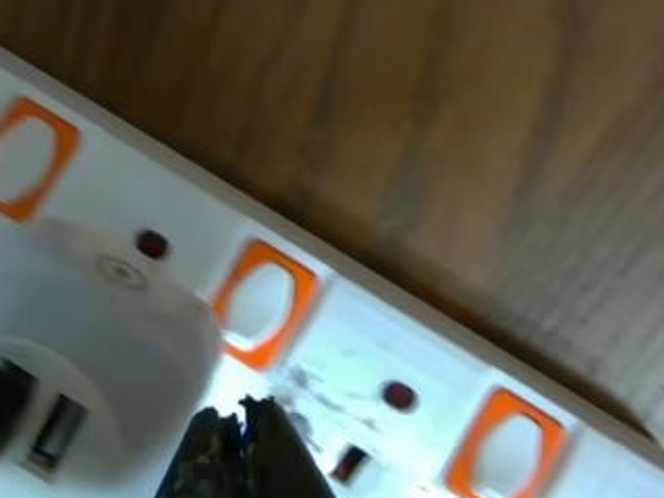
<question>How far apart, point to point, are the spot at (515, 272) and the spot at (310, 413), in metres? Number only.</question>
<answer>0.054</answer>
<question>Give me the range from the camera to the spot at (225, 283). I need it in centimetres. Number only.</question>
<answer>13.1</answer>
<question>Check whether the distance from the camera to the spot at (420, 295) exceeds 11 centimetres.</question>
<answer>yes</answer>
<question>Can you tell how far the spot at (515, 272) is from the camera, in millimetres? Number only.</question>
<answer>152</answer>
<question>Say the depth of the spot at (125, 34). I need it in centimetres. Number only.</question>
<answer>14.2</answer>
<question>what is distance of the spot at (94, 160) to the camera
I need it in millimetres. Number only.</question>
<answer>127</answer>
